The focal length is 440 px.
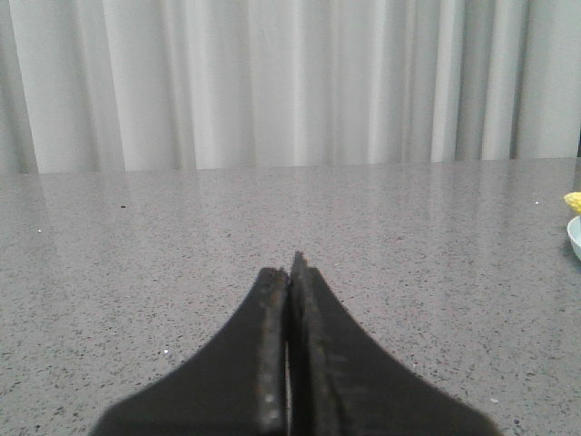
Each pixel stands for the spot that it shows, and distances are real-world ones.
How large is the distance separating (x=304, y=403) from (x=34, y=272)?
40.2cm

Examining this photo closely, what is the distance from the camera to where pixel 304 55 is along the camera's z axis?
72.0cm

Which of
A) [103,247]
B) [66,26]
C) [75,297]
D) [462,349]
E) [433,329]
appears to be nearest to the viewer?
[462,349]

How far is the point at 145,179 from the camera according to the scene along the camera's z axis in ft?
2.393

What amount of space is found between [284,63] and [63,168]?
0.425 meters

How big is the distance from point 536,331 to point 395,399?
10.85 inches

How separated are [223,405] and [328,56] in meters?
0.724

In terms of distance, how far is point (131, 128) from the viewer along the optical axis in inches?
29.79

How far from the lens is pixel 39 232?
50.6 cm

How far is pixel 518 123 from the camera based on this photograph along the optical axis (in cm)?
77.4

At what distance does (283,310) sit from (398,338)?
0.702ft

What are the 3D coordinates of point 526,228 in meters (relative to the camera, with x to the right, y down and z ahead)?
(0.241, 0.031, 0.460)

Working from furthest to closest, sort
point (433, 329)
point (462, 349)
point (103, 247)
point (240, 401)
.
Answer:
1. point (103, 247)
2. point (433, 329)
3. point (462, 349)
4. point (240, 401)

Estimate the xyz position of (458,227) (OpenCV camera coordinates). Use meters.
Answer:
(0.176, 0.031, 0.470)

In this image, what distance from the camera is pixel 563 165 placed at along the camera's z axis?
70.4cm

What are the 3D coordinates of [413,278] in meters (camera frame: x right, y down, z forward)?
(0.100, 0.066, 0.366)

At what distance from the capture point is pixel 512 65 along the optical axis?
28.59 inches

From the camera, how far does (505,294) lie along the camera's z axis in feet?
1.101

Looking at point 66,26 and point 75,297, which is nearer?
point 75,297

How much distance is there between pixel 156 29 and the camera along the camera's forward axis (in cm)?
71.9

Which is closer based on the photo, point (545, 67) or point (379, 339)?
point (379, 339)
